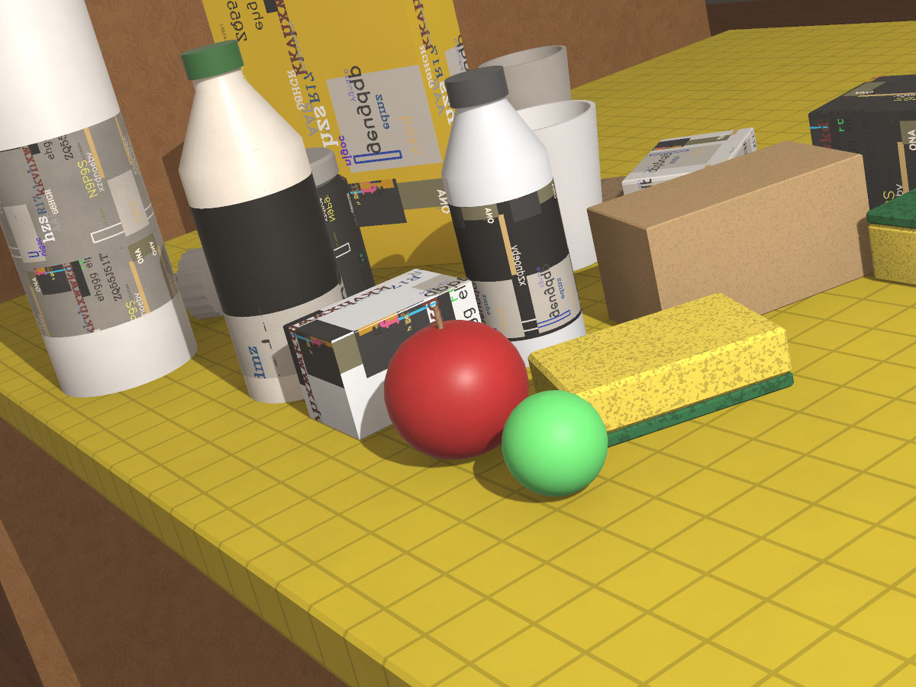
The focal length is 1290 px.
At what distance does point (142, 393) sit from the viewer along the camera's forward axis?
768mm

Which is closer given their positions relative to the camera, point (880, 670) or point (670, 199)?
point (880, 670)

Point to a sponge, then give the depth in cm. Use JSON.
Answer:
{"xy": [669, 366], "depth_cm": 55.2}

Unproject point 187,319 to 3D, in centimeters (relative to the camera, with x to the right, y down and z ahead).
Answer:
(-17.1, -1.5, 81.5)

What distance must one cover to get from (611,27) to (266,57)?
2.157 feet

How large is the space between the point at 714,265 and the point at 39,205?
38.3 centimetres

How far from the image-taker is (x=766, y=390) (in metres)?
0.57

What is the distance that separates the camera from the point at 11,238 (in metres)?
0.76

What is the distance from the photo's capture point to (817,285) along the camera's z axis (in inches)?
26.00

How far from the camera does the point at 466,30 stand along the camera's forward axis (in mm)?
1325

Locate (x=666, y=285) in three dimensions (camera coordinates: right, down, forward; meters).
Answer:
(0.101, -0.028, 0.629)

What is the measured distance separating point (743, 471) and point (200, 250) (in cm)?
47.3

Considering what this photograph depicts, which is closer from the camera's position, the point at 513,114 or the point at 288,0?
the point at 513,114

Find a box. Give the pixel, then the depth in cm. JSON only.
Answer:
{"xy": [736, 233], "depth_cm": 63.6}

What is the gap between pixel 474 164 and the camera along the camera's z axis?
2.068 feet

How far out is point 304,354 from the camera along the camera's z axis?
2.100ft

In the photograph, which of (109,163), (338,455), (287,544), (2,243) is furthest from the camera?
(2,243)

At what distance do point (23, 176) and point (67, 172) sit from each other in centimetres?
2.5

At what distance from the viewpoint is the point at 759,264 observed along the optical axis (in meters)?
0.65
